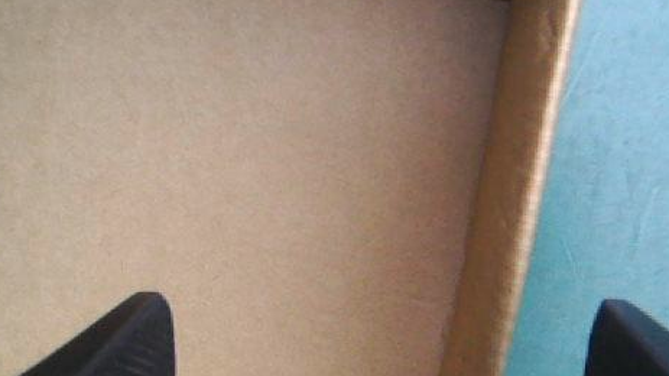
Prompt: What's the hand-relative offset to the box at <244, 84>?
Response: Estimate: 5 cm to the left, 1 cm up and 15 cm forward.

